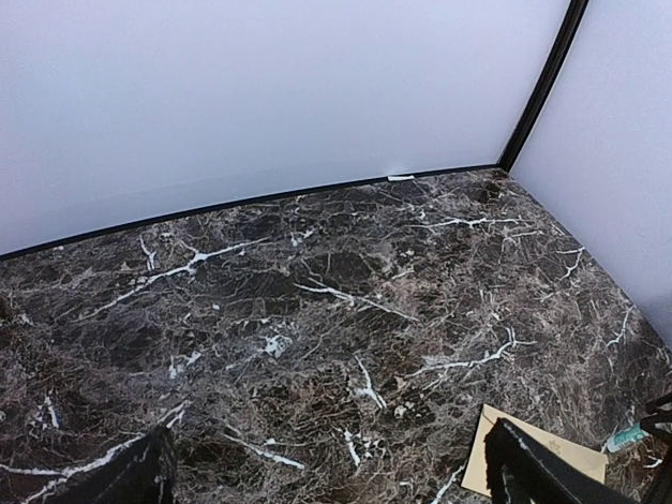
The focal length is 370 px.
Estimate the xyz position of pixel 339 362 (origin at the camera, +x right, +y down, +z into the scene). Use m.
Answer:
(0.004, 0.126, 0.406)

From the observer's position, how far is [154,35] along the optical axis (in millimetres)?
344

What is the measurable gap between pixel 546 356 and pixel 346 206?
397 millimetres

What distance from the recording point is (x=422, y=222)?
2.041 ft

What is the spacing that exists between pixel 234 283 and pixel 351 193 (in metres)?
0.28

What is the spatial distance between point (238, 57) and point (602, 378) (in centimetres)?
71.2

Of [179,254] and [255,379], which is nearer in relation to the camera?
[255,379]

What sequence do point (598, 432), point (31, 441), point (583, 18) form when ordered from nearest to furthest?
point (31, 441), point (598, 432), point (583, 18)

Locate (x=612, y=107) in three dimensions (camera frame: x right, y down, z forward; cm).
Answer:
(62.0, -32.1, 61.9)

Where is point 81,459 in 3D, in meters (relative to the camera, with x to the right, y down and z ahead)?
(-0.247, 0.203, 0.259)

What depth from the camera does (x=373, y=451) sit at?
33.9 cm

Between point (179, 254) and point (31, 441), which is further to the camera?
point (179, 254)

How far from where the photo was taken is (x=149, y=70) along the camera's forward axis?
370 millimetres

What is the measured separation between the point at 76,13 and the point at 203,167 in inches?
11.41

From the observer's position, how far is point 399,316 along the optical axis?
1.539 ft

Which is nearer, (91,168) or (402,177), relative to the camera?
(91,168)

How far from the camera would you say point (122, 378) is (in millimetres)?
332

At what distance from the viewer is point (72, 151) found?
38.1cm

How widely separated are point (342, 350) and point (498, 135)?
70.2cm

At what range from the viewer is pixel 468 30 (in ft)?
1.81

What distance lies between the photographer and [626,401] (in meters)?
0.43

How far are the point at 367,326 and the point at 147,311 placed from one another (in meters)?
0.27

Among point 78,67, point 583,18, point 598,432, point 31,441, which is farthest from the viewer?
point 583,18
